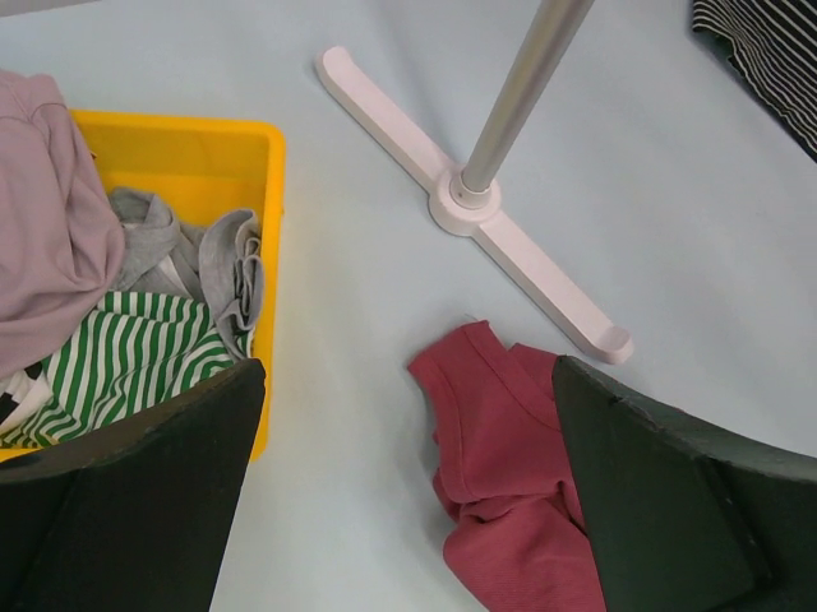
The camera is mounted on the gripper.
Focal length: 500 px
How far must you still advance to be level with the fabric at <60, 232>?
14.4 cm ahead.
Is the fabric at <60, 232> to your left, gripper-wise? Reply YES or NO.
YES.
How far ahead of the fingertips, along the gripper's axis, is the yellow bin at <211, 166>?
Approx. 26.4 cm.
